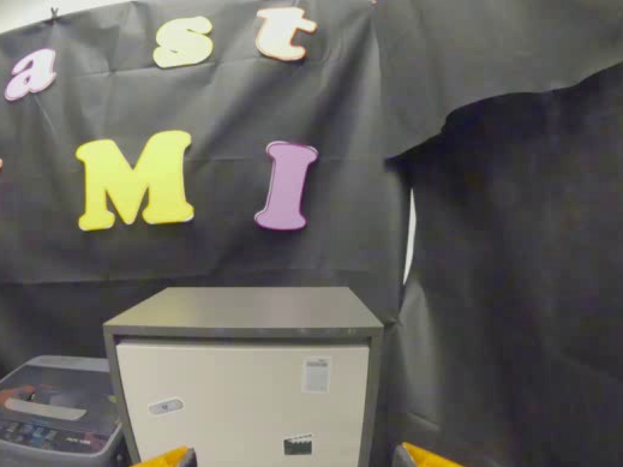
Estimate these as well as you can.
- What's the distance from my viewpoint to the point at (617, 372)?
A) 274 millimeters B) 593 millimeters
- A) 274 millimeters
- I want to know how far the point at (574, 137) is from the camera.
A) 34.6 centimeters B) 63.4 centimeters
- A) 34.6 centimeters
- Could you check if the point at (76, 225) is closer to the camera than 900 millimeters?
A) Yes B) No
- A) Yes
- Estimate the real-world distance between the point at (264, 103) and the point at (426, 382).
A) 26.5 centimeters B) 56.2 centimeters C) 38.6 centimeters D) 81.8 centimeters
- B) 56.2 centimeters
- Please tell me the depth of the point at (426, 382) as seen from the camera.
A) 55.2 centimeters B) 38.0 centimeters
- A) 55.2 centimeters
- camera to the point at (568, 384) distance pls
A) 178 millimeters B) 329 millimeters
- B) 329 millimeters
